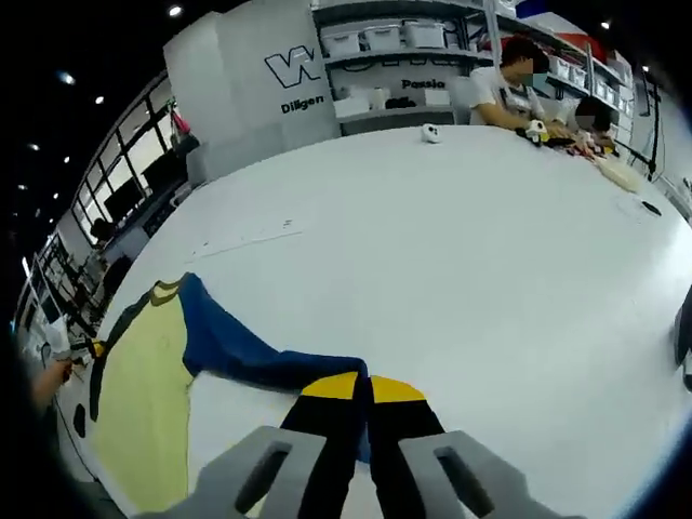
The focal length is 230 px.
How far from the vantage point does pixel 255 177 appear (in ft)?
2.098

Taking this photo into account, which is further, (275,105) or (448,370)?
(275,105)

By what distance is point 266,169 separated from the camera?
0.682 meters

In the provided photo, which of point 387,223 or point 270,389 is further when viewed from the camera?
point 387,223

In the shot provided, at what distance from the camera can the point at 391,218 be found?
12.62 inches

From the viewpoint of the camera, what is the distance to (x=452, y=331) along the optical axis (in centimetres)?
18.7

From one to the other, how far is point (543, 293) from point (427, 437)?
0.220 meters

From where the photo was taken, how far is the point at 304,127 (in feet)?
6.728

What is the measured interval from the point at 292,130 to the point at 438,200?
2.385 meters

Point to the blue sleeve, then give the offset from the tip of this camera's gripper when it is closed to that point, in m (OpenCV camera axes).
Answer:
[260, 362], offset (-0.102, 0.028, 0.054)

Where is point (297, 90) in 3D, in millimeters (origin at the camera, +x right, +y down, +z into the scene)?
(-640, -1874, 1748)

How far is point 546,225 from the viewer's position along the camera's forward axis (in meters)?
0.250

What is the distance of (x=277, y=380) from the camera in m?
0.176

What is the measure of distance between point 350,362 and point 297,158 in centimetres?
72.4

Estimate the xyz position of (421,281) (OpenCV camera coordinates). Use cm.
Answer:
(6.5, 1.1, 23.4)

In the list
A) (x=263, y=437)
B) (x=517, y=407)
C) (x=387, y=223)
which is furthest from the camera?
(x=387, y=223)

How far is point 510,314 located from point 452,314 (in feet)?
0.200

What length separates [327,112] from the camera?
1961 mm
